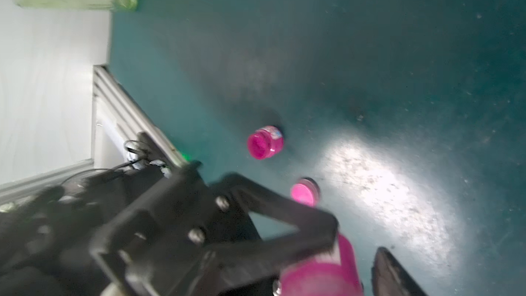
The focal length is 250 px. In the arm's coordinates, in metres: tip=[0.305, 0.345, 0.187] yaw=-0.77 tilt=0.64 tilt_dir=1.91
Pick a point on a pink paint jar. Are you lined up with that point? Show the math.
Pink paint jar: at (265, 141)
Where the gripper would land if lowered straight down: (315, 237)
Gap right in the picture ≈ -0.135 m
Gap up in the picture ≈ -0.010 m, ignoring height (the point only appears above the landing spot because of the viewpoint)
Picture right, in the arm's axes = (cos(yaw), sin(yaw)) = (cos(-0.77), sin(-0.77)) = (0.718, -0.696)
Picture up, in the arm's axes = (-sin(yaw), cos(yaw)) = (0.696, 0.718)
Move = gap right * picture right + gap up * picture up = -0.135 * (0.718, -0.696) + (-0.010) * (0.696, 0.718) = (-0.104, 0.087) m
New position = tip + move = (0.305, 0.345) + (-0.104, 0.087) = (0.201, 0.432) m
Distance to move = sqrt((-0.104)^2 + 0.087^2) = 0.136 m
Lined up (within 0.02 m)? 0.136 >= 0.02, so no
